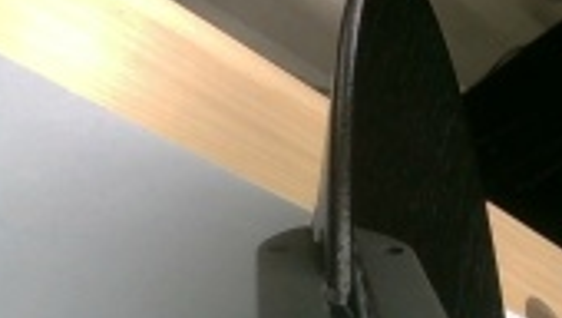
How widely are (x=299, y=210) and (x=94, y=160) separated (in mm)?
82

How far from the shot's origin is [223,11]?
1.448 metres

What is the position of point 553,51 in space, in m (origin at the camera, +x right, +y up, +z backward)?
(0.494, 0.191, -1.344)

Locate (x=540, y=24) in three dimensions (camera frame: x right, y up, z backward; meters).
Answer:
(0.599, 0.304, -1.718)

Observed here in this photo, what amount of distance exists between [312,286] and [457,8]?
5.322 feet

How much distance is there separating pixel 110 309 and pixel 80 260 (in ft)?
0.045

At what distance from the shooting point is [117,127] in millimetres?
199

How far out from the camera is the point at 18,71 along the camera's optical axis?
0.183 metres

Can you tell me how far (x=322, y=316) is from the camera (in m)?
0.089

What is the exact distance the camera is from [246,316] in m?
0.195

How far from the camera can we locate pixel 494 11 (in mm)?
1660

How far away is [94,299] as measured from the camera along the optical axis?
0.526ft

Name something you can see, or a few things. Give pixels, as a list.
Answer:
- plate [404,180]

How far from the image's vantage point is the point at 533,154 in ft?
4.754

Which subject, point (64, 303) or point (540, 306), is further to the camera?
point (540, 306)

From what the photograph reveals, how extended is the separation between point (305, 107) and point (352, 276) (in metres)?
0.233
